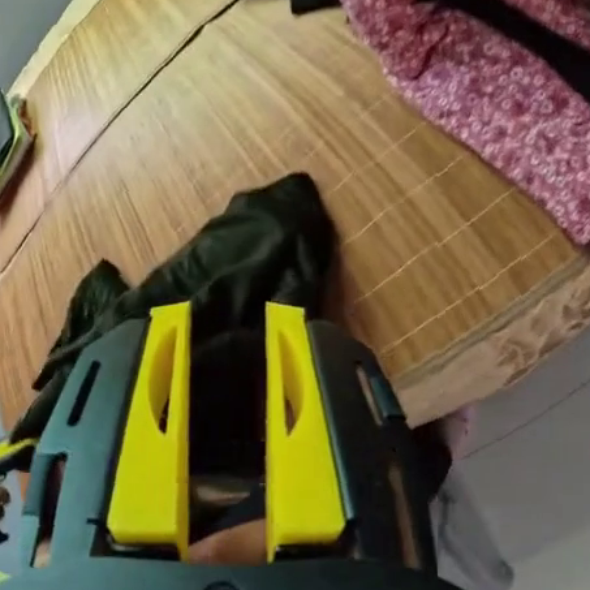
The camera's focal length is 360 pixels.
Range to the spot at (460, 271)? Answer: Looks like 0.363 meters.
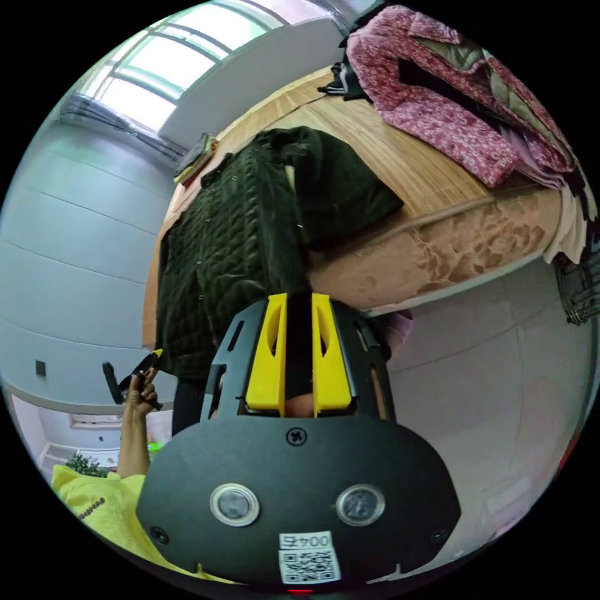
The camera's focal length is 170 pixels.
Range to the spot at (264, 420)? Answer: Looks like 0.048 meters.
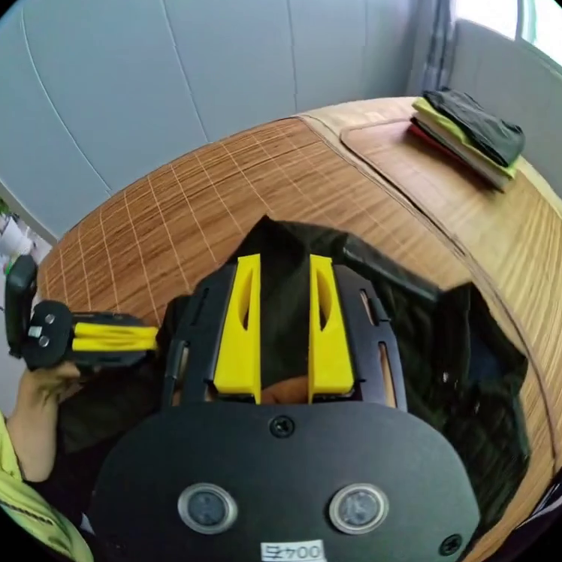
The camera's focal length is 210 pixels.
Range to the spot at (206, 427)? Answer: Looks like 0.046 meters.
